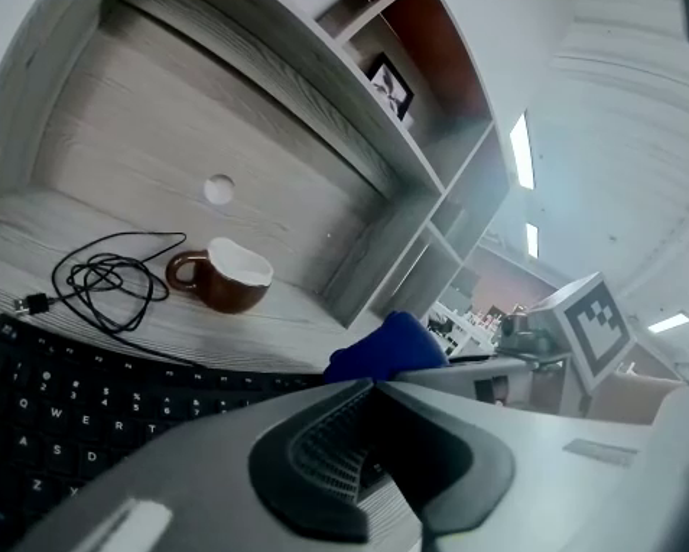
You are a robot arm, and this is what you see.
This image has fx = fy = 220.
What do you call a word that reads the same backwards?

A palindrome

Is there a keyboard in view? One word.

Yes

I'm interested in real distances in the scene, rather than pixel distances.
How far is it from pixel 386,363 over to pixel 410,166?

344 mm

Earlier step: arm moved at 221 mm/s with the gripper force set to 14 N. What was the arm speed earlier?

221 mm/s

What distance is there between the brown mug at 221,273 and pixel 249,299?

52 mm

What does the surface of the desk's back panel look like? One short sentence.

It has a pale greyish wood-grain pattern.

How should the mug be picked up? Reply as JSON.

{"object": "mug", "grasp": "handle", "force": "gentle", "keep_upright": true}

